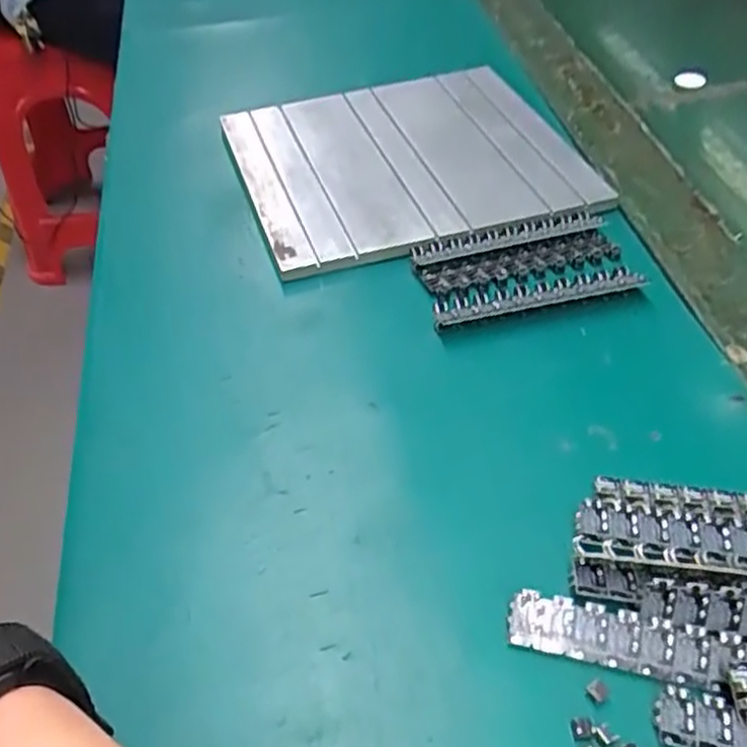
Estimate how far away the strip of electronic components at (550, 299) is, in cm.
37.4
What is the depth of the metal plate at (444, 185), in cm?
45.6
